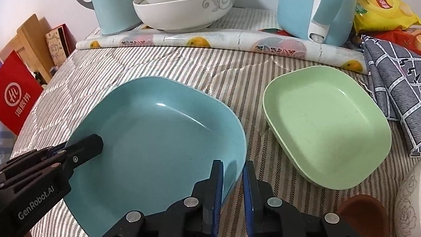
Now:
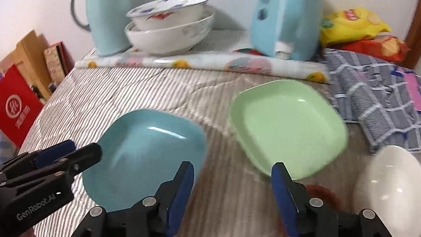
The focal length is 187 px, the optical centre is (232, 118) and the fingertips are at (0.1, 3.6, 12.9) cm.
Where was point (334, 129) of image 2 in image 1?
[378, 127]
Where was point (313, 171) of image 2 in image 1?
[357, 175]
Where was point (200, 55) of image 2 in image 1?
[220, 32]
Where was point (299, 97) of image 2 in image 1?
[339, 87]
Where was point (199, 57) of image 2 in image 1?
[219, 35]
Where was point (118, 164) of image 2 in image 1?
[125, 155]
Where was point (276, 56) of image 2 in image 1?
[309, 39]
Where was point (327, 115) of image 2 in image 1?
[371, 110]
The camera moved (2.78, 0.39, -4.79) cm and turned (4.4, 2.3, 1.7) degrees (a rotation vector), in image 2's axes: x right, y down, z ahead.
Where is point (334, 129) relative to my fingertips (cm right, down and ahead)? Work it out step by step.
In image 1: (378, 127)
Lens distortion: too large to triangulate
Depth by eye: about 22.7 cm
Right of the camera: about 13.8 cm
Down from the camera: about 1.4 cm
From the fingertips = (right, down, depth) - fingertips = (13.8, 1.4, 22.7) - (0.1, 3.6, 12.9) = (13.7, -2.2, 9.8) cm
Between the fingers? no
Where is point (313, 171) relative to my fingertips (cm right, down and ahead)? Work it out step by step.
In image 1: (357, 175)
Lens distortion: too large to triangulate
Depth by eye: about 19.5 cm
Right of the camera: about 9.3 cm
Down from the camera: about 6.1 cm
From the fingertips = (right, down, depth) - fingertips = (9.3, 6.1, 19.5) - (0.1, 3.6, 12.9) = (9.2, 2.5, 6.6) cm
Between the fingers? no
